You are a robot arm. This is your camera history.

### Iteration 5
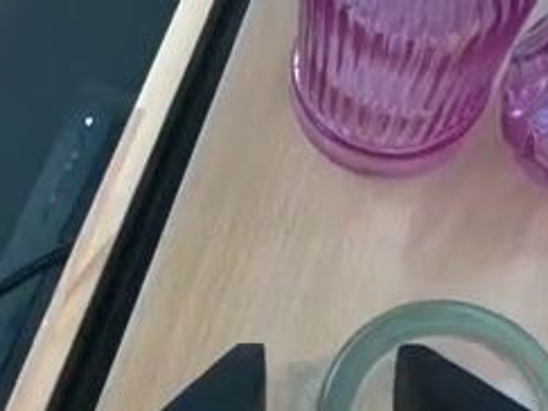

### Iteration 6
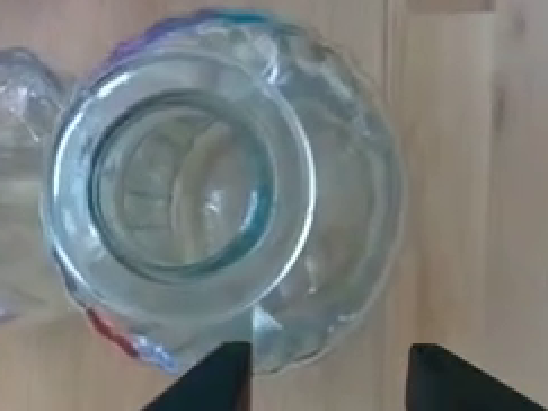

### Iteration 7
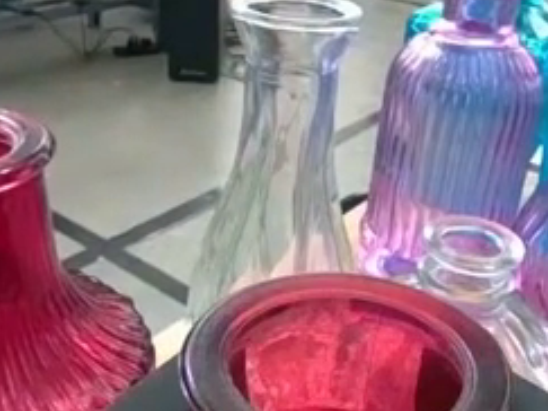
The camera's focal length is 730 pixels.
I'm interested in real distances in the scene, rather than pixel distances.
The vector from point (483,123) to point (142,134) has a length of 277.9 cm.
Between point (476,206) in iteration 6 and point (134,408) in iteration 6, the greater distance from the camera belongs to point (476,206) in iteration 6.
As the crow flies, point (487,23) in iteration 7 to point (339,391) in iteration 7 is 19.7 cm.
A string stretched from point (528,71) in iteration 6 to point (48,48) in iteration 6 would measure 20.9 cm.
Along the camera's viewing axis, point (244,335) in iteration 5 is 22.9 cm out.
